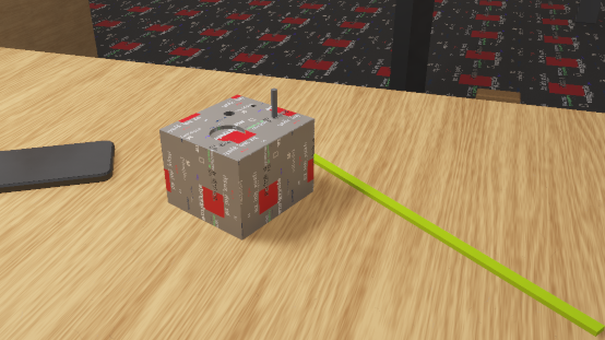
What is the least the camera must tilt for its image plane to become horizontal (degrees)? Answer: 61 degrees
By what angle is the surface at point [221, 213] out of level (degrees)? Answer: 90 degrees
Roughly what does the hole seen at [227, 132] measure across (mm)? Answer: 28 mm
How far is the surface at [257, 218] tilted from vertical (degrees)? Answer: 0 degrees
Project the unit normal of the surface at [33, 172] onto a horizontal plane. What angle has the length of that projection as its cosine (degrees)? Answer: 90 degrees
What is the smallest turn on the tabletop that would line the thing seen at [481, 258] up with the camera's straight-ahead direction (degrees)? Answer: 38 degrees
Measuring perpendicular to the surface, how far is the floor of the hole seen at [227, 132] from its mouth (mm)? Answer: 3 mm
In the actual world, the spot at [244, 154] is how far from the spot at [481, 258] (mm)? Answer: 180 mm
